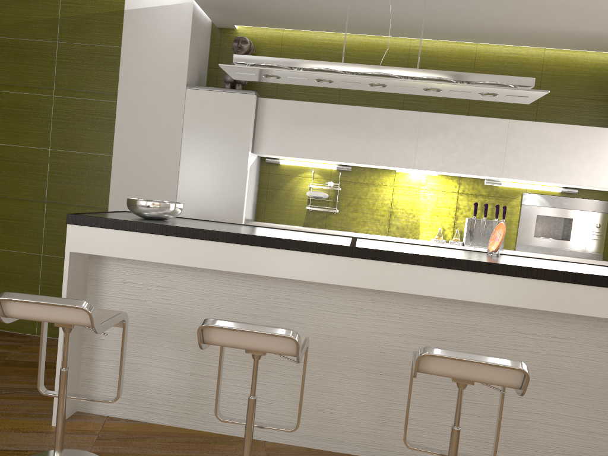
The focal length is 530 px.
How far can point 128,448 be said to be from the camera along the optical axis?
265cm

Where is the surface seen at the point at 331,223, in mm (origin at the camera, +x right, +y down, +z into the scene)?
(225, -37, 4389)

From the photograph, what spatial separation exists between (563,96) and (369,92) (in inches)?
59.7

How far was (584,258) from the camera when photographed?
4159mm

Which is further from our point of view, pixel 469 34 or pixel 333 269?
pixel 469 34

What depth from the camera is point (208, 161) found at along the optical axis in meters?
4.00

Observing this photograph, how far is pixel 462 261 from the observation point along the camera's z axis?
250 cm

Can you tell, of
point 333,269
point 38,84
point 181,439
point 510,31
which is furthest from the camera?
point 38,84

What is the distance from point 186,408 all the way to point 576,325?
2.11 metres

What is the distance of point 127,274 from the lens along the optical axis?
2918 mm

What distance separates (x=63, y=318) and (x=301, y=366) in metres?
1.25

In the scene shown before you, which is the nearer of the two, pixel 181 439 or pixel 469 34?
pixel 181 439

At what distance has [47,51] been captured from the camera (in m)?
4.09

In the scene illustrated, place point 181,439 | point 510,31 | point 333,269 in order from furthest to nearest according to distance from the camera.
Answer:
point 510,31 > point 181,439 > point 333,269

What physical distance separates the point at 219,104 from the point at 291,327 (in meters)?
1.94

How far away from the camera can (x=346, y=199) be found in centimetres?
436

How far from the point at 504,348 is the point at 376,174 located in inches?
78.1

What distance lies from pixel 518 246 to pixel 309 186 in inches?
68.8

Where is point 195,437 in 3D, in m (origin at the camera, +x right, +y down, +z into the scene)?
(-0.59, 1.13, 2.84)

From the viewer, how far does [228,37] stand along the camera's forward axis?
4399mm

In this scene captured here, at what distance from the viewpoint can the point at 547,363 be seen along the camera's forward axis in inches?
106

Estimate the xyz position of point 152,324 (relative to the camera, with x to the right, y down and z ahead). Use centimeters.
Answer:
(-84, 53, 292)
